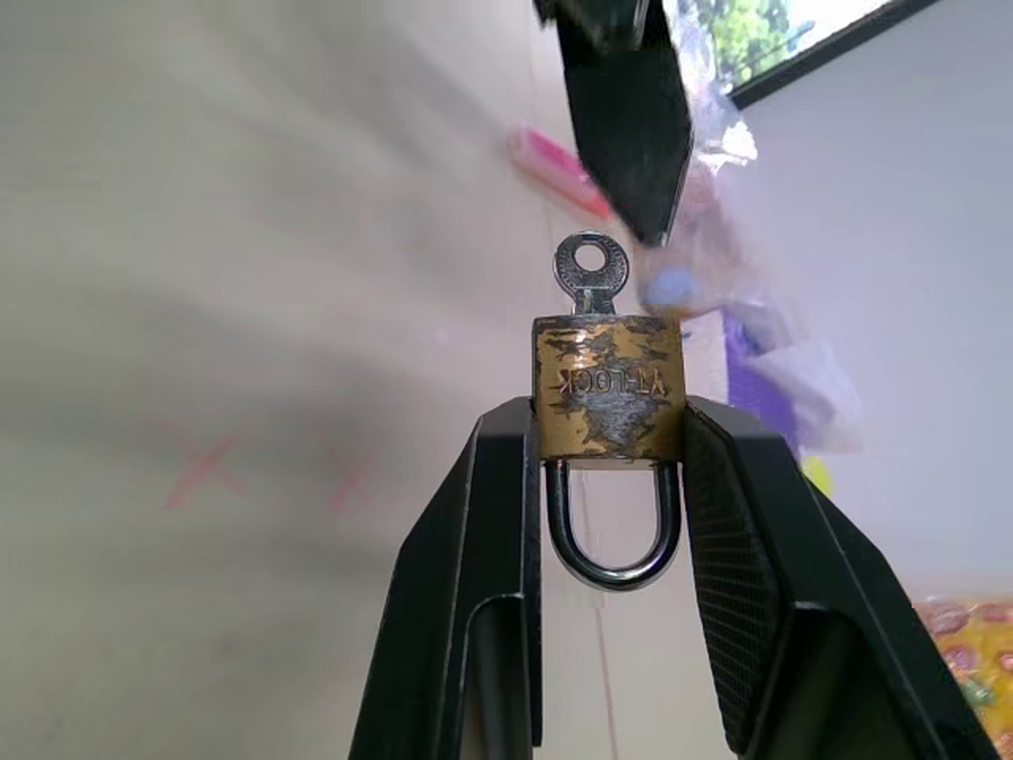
Operator: camera to the small brass padlock distance pls
Robot: 96 millimeters
Operator: Before I pick it up, is the small brass padlock wider than 10 millimeters? (Y/N)
Robot: Y
Operator: Whats the length of the small brass padlock
Robot: 64 millimeters
